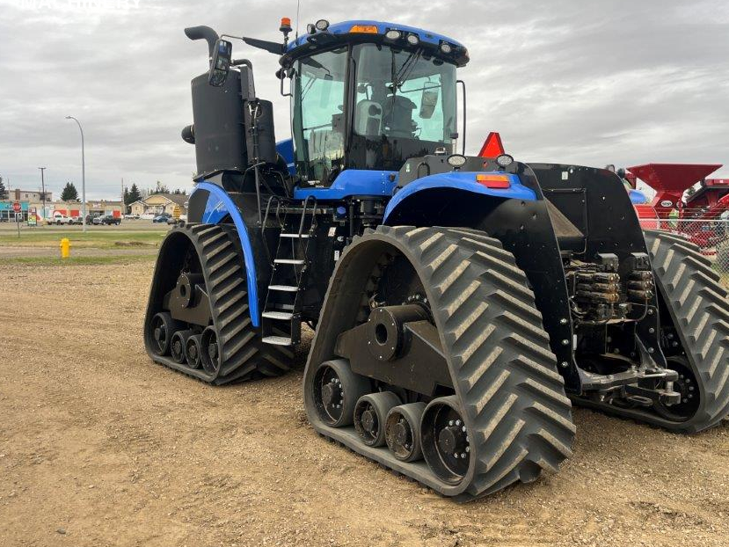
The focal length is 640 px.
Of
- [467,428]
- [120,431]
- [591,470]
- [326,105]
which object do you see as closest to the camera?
[467,428]

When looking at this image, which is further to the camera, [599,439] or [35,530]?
[599,439]

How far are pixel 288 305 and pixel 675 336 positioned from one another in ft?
11.0

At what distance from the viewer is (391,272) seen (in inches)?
184

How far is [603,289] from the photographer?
4.04 m

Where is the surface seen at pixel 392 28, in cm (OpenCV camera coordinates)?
(25, -216, 556)

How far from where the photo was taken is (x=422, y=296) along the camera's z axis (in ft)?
14.3

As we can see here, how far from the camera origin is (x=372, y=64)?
564 cm

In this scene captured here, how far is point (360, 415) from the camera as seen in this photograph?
4.54 m

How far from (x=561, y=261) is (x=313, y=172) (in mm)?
3111

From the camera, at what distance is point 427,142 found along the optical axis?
19.8 ft

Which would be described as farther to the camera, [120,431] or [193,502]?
[120,431]

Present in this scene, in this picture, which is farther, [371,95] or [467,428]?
[371,95]

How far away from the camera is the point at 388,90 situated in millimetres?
5704

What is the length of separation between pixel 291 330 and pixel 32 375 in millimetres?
2933

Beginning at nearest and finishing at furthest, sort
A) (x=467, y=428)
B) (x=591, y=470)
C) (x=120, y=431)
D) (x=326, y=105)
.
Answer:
(x=467, y=428) → (x=591, y=470) → (x=120, y=431) → (x=326, y=105)

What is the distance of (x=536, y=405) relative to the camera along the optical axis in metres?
3.47

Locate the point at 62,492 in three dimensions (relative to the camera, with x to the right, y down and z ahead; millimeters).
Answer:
(-1813, 1313, 3948)

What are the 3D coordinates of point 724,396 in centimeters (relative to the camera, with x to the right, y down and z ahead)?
(256, 87, 448)

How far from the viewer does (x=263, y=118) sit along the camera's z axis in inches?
257

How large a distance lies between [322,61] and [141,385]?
3.64m

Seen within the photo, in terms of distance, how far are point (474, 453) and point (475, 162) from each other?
6.98 feet

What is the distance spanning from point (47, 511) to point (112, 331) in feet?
19.8
